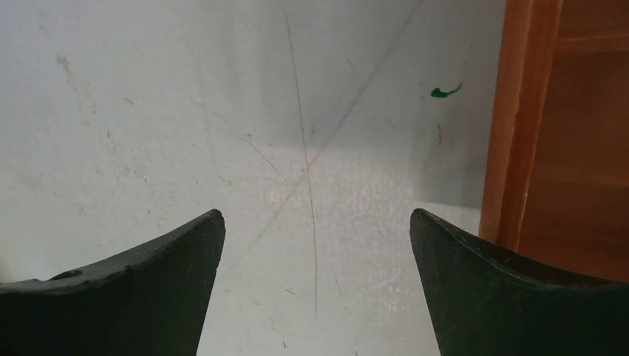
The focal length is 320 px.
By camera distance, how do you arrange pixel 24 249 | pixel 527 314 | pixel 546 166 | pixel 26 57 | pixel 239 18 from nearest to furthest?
1. pixel 527 314
2. pixel 546 166
3. pixel 239 18
4. pixel 26 57
5. pixel 24 249

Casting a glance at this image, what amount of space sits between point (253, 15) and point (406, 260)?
15.0 centimetres

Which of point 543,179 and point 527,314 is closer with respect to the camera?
point 527,314

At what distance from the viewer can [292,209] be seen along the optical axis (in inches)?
7.52

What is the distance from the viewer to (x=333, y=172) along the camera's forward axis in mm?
171

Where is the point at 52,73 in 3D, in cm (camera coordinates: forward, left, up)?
(21.8, 18.3, 7.2)

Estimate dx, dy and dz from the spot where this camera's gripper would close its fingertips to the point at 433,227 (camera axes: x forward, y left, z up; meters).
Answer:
(-0.030, -0.044, 0.000)

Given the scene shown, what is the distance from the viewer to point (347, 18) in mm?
138

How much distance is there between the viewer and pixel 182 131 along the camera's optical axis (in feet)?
0.646

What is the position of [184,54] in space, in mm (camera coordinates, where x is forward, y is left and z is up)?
(174, 73, 68)

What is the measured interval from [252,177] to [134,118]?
91mm

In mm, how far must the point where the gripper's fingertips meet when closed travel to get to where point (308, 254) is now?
60

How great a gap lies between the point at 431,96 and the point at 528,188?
5.8cm

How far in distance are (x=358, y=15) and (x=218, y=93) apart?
8.6 centimetres

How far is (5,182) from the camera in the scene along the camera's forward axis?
0.301 m

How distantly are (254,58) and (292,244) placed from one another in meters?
0.111

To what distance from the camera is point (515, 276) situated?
0.237 ft

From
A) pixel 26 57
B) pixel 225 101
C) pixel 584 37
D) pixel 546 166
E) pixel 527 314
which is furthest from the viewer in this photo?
pixel 26 57

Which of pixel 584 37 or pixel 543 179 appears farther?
pixel 543 179

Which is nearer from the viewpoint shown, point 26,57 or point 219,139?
point 219,139

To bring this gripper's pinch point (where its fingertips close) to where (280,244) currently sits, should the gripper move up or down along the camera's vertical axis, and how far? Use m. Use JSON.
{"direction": "down", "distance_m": 0.025}

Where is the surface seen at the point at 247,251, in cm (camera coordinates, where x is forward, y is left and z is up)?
(22.0, 4.8, -5.1)

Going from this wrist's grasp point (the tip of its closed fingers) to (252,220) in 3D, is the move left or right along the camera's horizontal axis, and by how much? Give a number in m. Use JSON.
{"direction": "left", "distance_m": 0.041}

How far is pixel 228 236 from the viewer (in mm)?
220

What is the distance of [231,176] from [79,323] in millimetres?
140

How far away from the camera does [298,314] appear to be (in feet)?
0.745

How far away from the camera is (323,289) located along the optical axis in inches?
8.20
